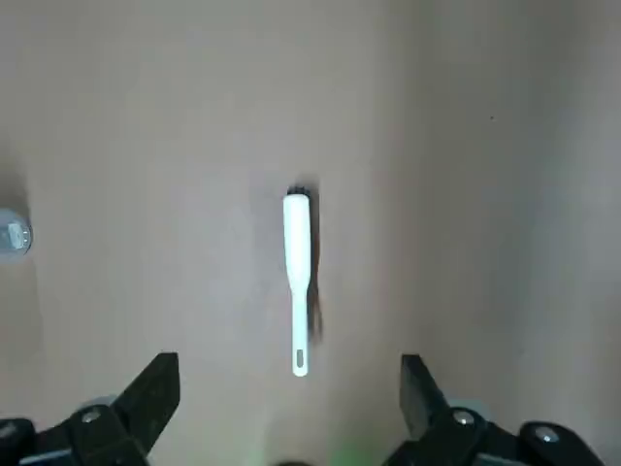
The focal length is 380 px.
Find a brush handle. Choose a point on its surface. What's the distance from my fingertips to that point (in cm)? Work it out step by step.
Where the fingertips would meet: pixel (292, 360), depth ≈ 15.6 cm
Brush handle: pixel (298, 300), depth ≈ 58.3 cm
Ahead = object depth − fingertip depth = 58.3 − 15.6 = 42.7 cm
Right of the fingertips ≈ -1.3 cm
Down from the fingertips ≈ 4.5 cm
Straight-line distance = √(ahead² + right² + down²) = √(42.7² + (-1.3)² + 4.5²) = 43.0 cm
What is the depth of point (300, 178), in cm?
60.3
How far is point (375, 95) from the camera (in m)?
0.575
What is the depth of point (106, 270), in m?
0.644
